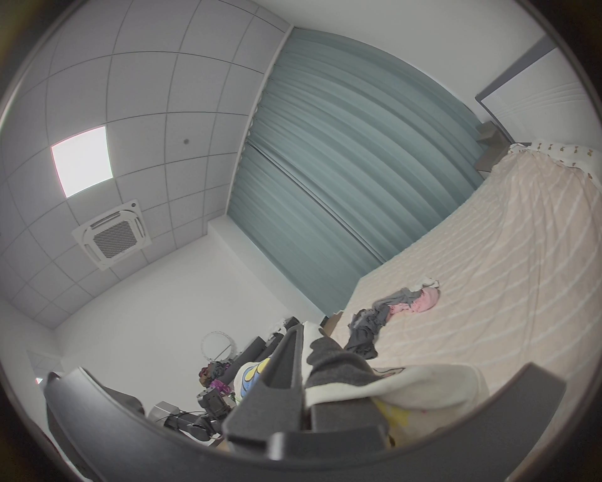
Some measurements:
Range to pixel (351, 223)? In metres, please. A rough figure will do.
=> 1.82 metres.
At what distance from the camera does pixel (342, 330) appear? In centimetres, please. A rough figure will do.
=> 116 centimetres.
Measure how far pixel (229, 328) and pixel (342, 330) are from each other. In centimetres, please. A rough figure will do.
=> 197 centimetres.
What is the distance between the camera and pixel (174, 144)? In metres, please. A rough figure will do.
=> 1.37 metres.
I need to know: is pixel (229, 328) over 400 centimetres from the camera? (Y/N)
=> N.
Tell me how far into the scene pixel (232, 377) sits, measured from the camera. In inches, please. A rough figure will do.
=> 63 inches.
